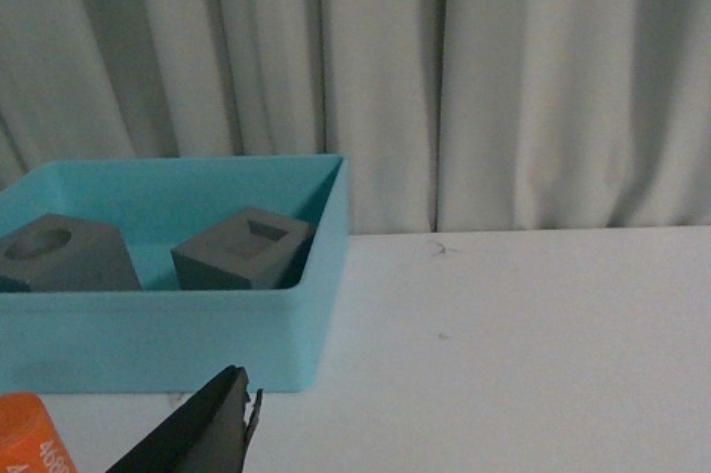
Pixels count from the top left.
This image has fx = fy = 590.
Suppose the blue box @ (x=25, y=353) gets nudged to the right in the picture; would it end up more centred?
Yes
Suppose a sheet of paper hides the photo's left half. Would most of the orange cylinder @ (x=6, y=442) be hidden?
Yes
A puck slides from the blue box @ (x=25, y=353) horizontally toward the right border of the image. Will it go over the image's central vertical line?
Yes
